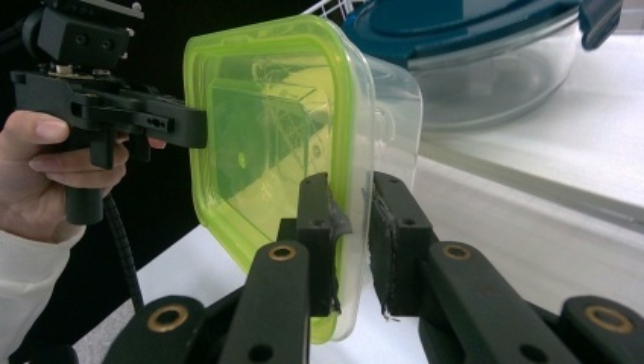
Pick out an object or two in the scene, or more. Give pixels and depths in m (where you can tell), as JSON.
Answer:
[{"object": "bowl", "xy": [488, 52], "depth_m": 0.157}, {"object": "green lid", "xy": [266, 123]}]

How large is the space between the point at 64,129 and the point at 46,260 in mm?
152

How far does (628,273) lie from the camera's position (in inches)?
11.13

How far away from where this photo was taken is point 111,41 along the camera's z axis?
232 mm

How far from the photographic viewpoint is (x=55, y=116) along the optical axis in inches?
8.12

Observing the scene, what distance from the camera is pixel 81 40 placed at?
217 mm

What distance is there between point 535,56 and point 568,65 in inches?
1.45

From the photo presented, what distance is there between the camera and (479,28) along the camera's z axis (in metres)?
0.158

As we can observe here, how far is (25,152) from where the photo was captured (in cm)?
22.2

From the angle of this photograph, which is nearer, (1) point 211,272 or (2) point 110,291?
(1) point 211,272

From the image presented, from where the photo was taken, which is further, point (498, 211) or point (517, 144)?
point (498, 211)

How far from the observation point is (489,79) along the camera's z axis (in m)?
0.182

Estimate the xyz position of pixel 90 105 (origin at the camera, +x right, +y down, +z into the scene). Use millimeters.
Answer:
(-138, -45, 195)

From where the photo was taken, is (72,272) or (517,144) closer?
(517,144)

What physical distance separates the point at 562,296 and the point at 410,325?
0.137 metres

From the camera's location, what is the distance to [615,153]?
15.7 cm

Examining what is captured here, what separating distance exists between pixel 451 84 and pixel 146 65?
112.0cm

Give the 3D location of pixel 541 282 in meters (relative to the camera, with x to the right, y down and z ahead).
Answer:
(0.203, 0.094, 0.302)
